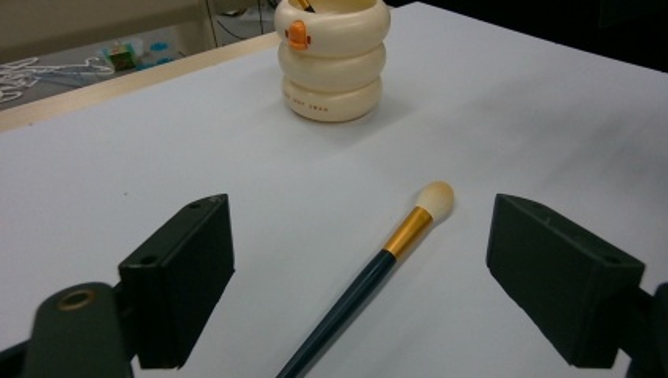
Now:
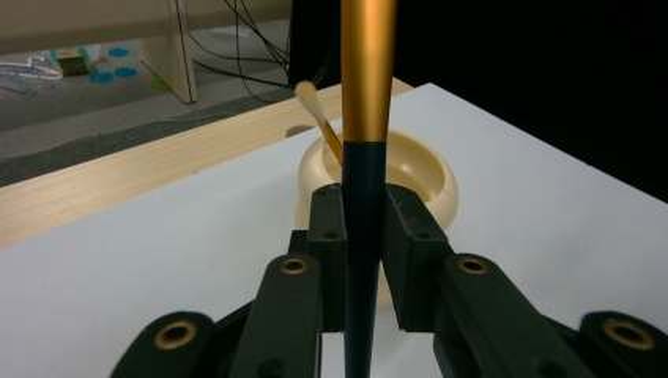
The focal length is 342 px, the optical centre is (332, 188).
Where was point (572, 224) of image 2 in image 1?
[526, 80]
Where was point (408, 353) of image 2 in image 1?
[366, 145]
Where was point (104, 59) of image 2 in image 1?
[147, 53]
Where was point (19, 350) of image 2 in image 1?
[108, 145]
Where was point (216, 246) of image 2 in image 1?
[230, 100]
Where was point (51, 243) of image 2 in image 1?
[119, 102]
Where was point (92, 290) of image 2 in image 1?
[147, 121]
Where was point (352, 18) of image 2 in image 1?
out of view
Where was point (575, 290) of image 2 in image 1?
[514, 115]
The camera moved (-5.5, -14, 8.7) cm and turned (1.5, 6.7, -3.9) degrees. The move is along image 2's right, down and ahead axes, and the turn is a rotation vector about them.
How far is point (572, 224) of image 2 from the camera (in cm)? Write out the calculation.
In image 1: (526, 80)
Lens distortion: small
Without the rotation = (526, 80) rotated by (-1.5, -6.7, 3.9) degrees = (481, 107)
Shift in y = 107 - 224 = -117 px
Pixels from centre = 107 - 188 = -81 px
Depth = (focal length × move down - pixels from centre × move ahead) / shift = (342 × (-14) - (-81) × 8.7) / (-117) = (-4788 - (-704.7)) / (-117) = -4083.3 / (-117) = 34.9 cm
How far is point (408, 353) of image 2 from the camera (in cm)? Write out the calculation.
In image 1: (366, 145)
Lens distortion: small
Without the rotation = (366, 145) rotated by (-1.5, -6.7, 3.9) degrees = (328, 155)
Shift in y = 155 - 353 = -198 px
Pixels from centre = 155 - 188 = -33 px
Depth = (focal length × move down - pixels from centre × move ahead) / shift = (342 × (-14) - (-33) × 8.7) / (-198) = (-4788 - (-287.1)) / (-198) = -4500.9 / (-198) = 22.7 cm
